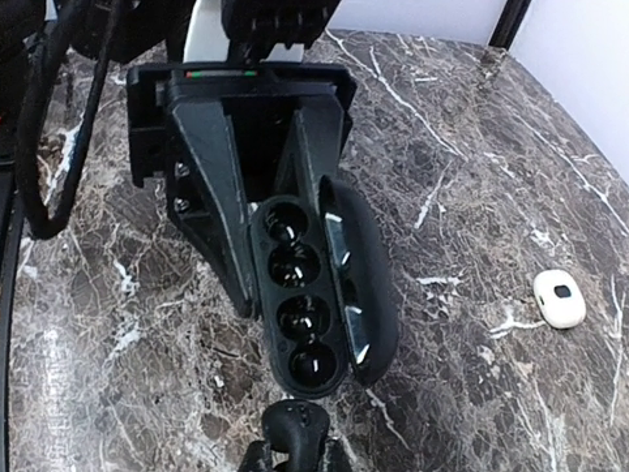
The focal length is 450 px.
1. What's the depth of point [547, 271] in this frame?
35.3 cm from the camera.
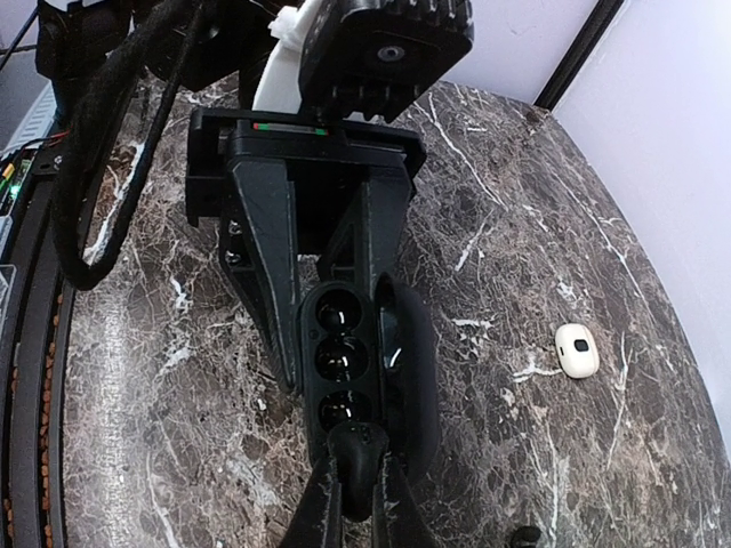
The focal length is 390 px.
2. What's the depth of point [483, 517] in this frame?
23.3 cm from the camera.
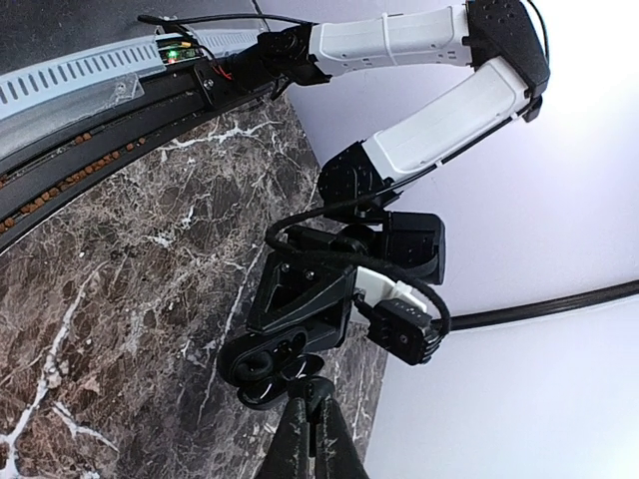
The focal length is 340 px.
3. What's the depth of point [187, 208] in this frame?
35.7 cm from the camera.
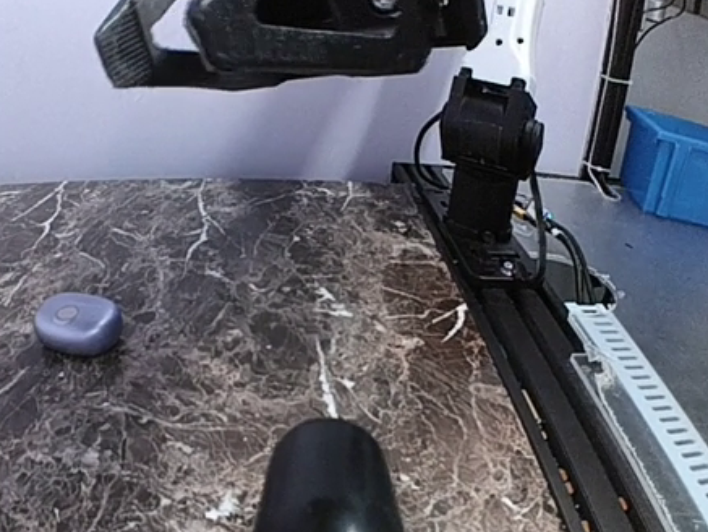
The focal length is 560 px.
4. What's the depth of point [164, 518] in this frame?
23.2 cm from the camera.
